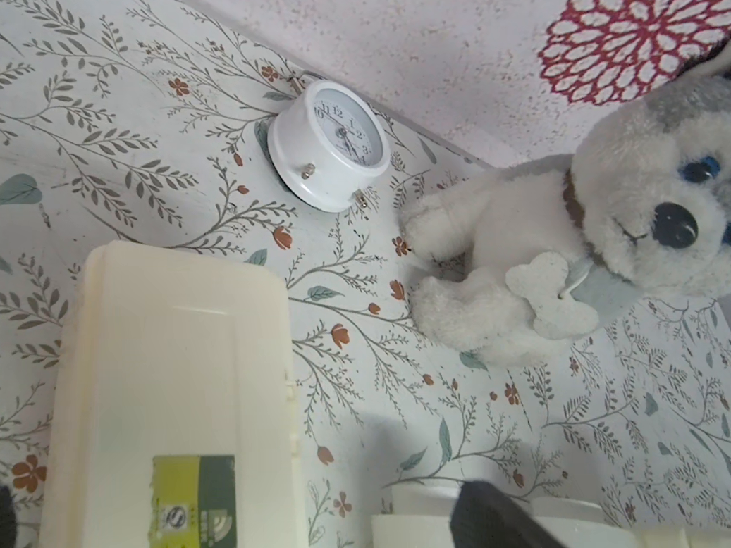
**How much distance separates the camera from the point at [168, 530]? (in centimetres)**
13.8 centimetres

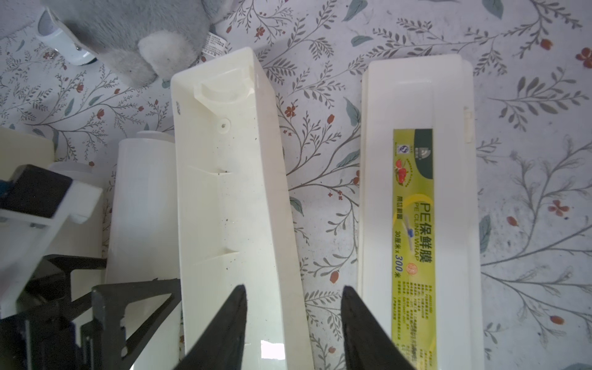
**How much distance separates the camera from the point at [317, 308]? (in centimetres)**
20.2 centimetres

